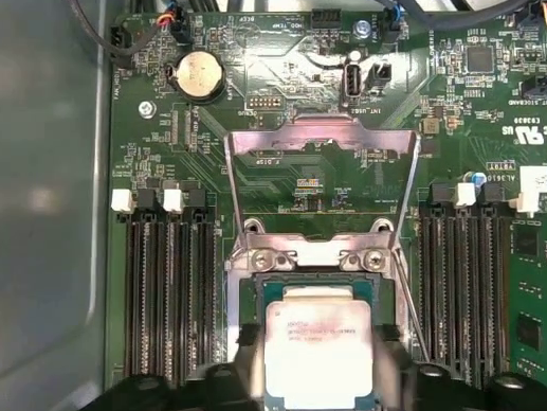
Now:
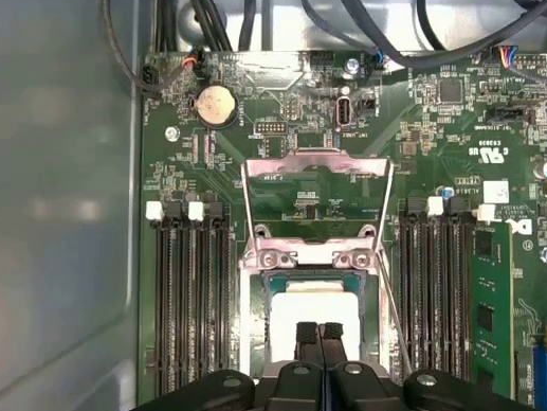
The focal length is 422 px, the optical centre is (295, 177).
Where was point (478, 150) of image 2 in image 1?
[514, 129]
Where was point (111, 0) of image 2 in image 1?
out of view
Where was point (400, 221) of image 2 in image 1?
[421, 214]
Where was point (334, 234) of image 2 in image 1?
[342, 230]
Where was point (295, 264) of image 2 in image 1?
[294, 266]
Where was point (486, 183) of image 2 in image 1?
[523, 169]
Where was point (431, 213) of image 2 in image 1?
[460, 203]
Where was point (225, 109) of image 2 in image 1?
[211, 79]
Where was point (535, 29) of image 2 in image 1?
out of view
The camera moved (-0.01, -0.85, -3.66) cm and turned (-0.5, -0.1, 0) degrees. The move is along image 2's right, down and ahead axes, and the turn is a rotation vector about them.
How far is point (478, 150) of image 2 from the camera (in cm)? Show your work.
In image 1: (514, 129)
Lens distortion: small
Without the rotation = (514, 129) rotated by (0.5, 0.1, 0) degrees = (515, 125)
Disparity in x = 515 - 478 = 37 px
Pixels from centre = 515 - 295 = 220 px
Depth = (focal length × move right - pixels from centre × move ahead) / disparity = (422 × (-0.01) - 220 × (-3.66)) / 37 = (-4.22 - (-805.2)) / 37 = 800.98 / 37 = 21.6 cm
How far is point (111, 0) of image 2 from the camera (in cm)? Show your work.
In image 1: out of view, so can't triangulate
Depth by eye ≈ 19.0 cm
